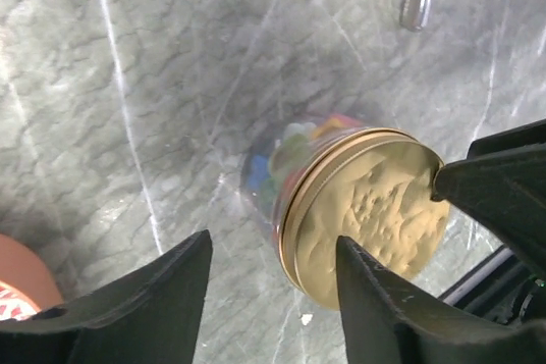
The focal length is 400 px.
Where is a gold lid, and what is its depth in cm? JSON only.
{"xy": [367, 193], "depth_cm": 16.1}
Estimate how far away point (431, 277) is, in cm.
31.0
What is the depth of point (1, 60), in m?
0.152
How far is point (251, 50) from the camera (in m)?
0.191
